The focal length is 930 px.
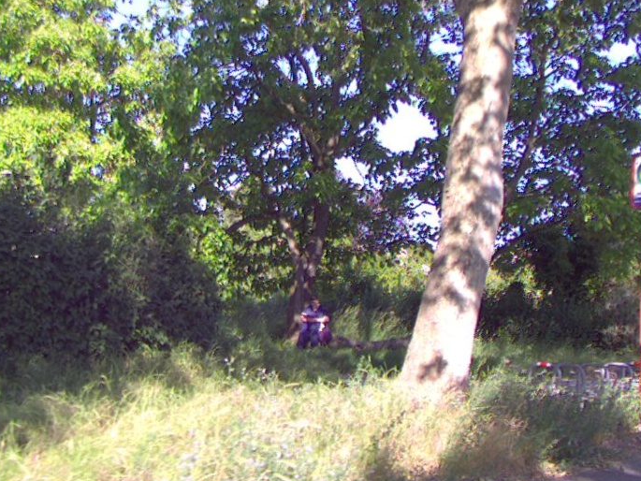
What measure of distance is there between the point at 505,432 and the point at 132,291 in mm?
5900

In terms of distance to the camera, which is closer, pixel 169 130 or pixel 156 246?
pixel 156 246

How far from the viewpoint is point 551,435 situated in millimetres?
8580

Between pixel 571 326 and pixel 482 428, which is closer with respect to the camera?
pixel 482 428

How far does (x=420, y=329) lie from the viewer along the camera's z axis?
9189mm

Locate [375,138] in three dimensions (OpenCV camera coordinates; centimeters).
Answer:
(144, -272, 2695)

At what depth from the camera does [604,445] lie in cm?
871

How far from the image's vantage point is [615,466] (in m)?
8.93

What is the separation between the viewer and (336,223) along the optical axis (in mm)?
25329

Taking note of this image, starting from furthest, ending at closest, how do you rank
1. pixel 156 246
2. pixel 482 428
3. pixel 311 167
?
pixel 311 167 > pixel 156 246 > pixel 482 428

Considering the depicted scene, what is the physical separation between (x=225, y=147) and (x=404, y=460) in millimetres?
15225

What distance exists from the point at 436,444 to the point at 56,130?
977 inches

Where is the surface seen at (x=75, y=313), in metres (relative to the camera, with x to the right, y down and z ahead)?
(-3.12, 0.87, 11.48)

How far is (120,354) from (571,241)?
17.2 m

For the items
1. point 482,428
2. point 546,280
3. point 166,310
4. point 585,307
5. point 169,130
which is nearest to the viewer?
point 482,428

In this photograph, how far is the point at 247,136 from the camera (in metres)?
25.2

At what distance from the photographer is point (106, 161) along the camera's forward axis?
31404mm

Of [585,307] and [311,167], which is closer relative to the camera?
[311,167]

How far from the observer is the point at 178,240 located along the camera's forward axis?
1386cm

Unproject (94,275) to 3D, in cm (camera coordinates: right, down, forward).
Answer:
(-283, 41, 1133)

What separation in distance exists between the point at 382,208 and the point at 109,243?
13.6m

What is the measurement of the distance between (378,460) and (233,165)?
1727 cm

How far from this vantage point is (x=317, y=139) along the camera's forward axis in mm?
19795
